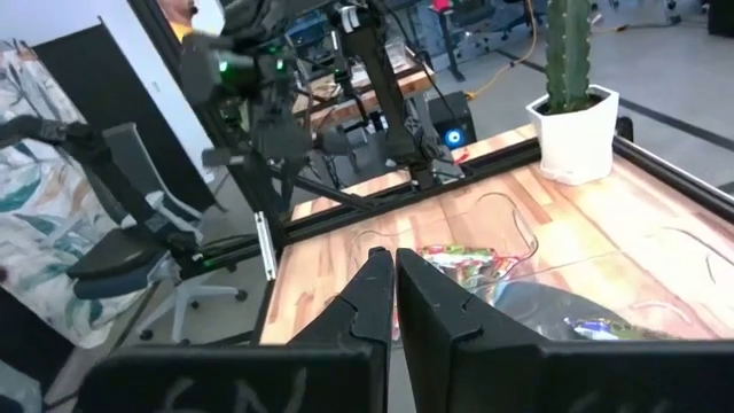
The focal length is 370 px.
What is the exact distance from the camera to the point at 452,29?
4377mm

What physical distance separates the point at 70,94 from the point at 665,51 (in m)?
4.561

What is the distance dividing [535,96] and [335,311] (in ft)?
11.280

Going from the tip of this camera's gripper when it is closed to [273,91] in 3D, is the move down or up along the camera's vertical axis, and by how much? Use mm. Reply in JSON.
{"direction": "up", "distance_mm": 158}

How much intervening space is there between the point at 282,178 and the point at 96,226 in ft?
8.749

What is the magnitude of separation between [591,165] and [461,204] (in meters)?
0.243

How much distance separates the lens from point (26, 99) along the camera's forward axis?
238.2 centimetres

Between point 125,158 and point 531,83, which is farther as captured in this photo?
point 531,83

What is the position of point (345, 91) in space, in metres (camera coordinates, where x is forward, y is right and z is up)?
(1.827, -0.093, 0.544)

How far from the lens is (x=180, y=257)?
89.3 cm

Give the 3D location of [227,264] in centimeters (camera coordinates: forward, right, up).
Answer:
(92.1, -33.9, -15.3)

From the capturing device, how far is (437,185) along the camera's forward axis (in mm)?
825

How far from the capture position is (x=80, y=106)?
2742 millimetres

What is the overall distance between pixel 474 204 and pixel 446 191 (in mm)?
90

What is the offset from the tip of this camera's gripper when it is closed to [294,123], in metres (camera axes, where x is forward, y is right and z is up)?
(0.355, -0.098, 0.117)

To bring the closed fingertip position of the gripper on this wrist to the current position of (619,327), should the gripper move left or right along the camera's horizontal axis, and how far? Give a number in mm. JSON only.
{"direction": "right", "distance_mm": 277}

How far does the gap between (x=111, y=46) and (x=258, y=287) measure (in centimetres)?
213.1

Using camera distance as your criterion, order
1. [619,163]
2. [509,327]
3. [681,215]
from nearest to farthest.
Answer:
[509,327] < [681,215] < [619,163]

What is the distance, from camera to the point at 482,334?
6.1 centimetres

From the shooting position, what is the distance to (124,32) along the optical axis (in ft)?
9.626

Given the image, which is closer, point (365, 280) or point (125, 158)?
point (365, 280)

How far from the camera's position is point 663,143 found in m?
2.005

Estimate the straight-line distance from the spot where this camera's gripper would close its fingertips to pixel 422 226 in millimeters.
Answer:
655

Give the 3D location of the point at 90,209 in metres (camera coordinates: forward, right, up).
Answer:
(2.535, -1.883, -0.048)

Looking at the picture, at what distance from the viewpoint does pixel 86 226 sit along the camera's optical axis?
2488mm

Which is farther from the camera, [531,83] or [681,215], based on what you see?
[531,83]

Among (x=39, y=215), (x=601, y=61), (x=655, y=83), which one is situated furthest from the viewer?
(x=601, y=61)
